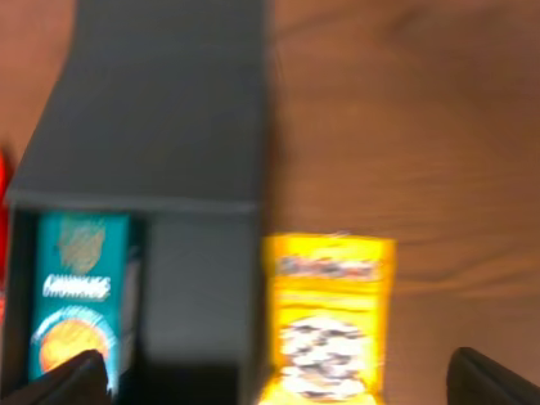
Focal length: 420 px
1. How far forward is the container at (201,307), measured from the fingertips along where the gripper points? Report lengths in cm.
The container at (201,307): 25.7 centimeters.
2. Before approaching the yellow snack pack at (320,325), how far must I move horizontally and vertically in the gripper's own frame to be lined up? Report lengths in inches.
Move 1.7 inches to the right and 6.4 inches down.
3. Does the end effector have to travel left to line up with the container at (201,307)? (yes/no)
Yes
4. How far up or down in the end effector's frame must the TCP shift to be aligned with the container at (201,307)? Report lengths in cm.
For the arm to point straight at the container at (201,307), its up/down shift in the end effector's frame is 16.3 centimeters down.
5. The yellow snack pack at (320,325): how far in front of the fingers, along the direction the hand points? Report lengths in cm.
Something like 23.2 centimeters.
